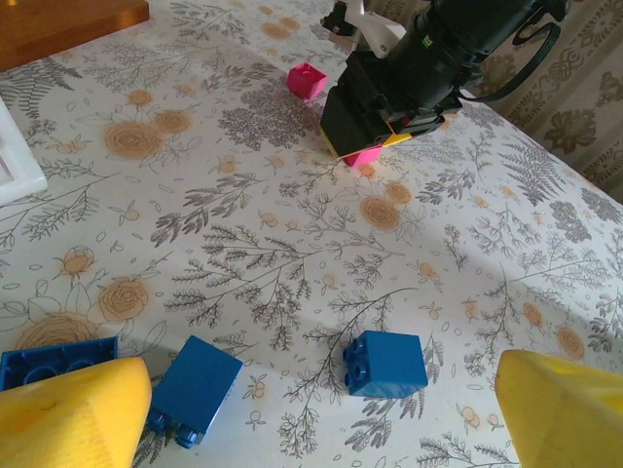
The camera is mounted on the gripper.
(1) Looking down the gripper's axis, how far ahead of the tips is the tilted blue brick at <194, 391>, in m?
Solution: 0.062 m.
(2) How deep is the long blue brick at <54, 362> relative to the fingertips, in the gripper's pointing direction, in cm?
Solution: 6.8 cm.
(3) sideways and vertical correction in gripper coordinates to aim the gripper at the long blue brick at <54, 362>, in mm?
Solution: Left by 129 mm, then down by 64 mm.
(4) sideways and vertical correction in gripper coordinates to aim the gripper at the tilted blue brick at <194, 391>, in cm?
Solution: Left by 6.1 cm, then down by 7.6 cm.
